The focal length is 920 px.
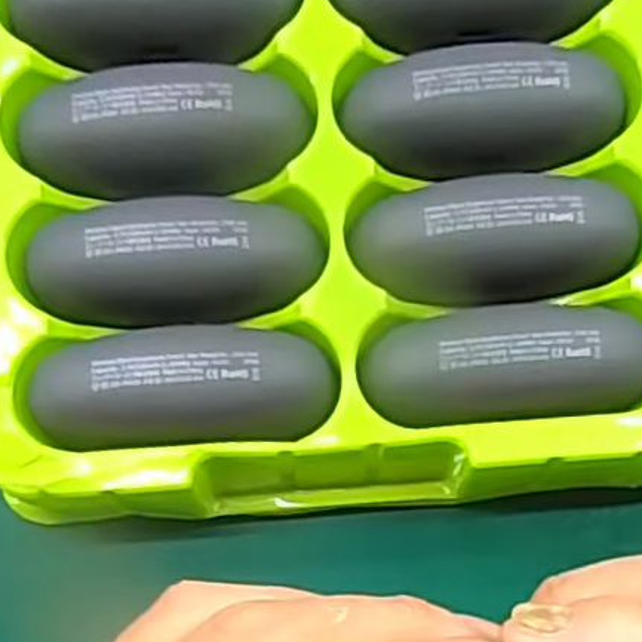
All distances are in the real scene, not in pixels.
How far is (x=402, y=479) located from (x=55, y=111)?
115 millimetres

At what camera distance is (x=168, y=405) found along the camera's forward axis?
0.197 metres

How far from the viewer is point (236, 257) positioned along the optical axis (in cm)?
21.1

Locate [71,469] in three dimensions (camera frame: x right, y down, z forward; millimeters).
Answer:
(-54, 33, 200)

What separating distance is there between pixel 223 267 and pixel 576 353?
8.0 cm

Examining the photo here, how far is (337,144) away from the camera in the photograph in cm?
22.1

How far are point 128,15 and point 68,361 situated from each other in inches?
3.17

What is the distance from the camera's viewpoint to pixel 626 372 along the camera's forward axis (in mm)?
205

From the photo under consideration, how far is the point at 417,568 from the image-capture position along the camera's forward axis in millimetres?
227

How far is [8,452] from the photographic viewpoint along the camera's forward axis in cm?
20.1

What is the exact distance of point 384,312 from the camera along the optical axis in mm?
212

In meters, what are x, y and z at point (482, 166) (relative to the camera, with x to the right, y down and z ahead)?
(0.039, -0.036, 0.229)

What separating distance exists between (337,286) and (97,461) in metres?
0.066

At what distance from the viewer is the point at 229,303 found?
21.8 centimetres

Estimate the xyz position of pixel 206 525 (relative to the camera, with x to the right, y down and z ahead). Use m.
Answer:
(-0.029, 0.051, 0.228)

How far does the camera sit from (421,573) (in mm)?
227
